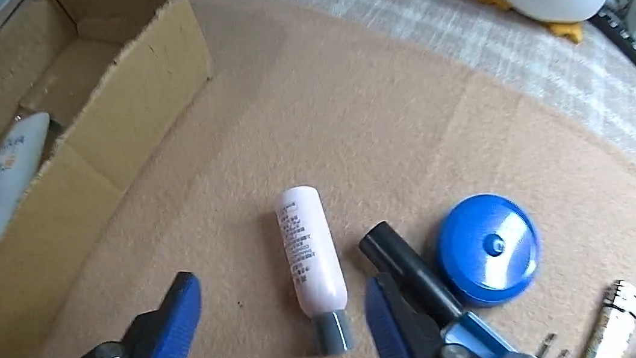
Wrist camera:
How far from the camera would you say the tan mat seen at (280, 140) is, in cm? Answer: approximately 19.5 centimetres
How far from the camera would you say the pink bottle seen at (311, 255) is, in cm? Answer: approximately 14.6 centimetres
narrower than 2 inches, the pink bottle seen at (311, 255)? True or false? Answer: true
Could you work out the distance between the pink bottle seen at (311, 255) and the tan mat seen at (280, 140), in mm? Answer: approximately 72 millimetres
